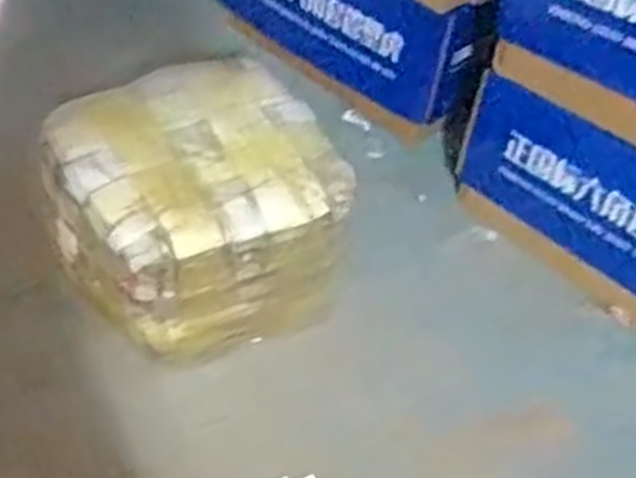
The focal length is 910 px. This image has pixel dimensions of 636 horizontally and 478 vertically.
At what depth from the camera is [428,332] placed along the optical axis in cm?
116.8

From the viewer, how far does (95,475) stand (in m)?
0.91

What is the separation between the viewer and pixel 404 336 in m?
1.18

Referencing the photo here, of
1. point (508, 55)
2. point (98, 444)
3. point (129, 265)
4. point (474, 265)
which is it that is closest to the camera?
point (129, 265)

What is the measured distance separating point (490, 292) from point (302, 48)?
0.43 meters

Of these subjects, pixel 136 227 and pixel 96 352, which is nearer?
pixel 136 227

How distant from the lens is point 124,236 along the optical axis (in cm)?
84.6

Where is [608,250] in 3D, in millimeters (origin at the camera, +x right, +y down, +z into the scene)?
(317, 14, 1063)

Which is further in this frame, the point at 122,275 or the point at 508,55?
the point at 508,55

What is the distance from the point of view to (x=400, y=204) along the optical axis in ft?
4.02

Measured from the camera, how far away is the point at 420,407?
1.12m

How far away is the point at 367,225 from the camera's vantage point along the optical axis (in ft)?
4.07

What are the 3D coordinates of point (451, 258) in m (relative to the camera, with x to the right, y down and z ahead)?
(0.165, 0.025, 1.181)

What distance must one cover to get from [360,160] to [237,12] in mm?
303

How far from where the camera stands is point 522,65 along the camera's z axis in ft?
3.39

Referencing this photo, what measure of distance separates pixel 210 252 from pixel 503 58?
0.40m

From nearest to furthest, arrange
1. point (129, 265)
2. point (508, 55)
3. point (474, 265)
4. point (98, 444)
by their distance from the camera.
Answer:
point (129, 265) → point (98, 444) → point (508, 55) → point (474, 265)

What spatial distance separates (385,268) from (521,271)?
175 millimetres

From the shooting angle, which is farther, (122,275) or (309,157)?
(309,157)

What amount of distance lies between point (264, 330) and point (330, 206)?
0.16 m

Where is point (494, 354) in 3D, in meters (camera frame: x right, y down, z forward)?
(0.207, 0.138, 1.122)

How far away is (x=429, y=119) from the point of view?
1.24 metres

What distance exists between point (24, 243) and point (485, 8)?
61.2 centimetres
